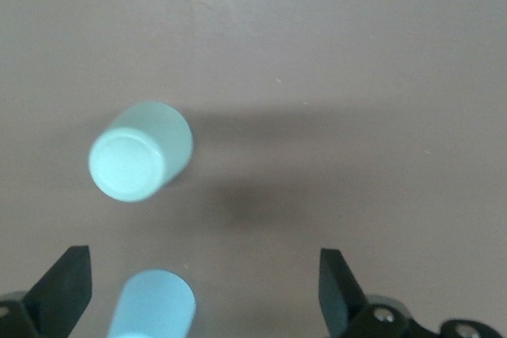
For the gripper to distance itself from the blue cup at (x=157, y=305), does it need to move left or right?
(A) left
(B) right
B
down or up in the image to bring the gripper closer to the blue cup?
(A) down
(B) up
A
